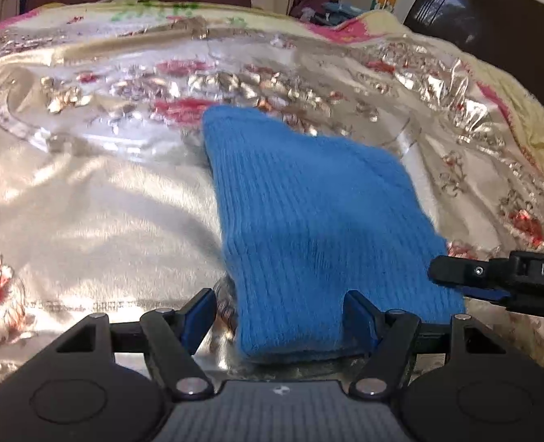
In camera coordinates, the point at 232,214 has a depth of 18.7 centimetres.
The camera depth at the point at 381,112 is 46.8 centimetres.
The range from the camera to the point at 387,95 is 59.8 centimetres.
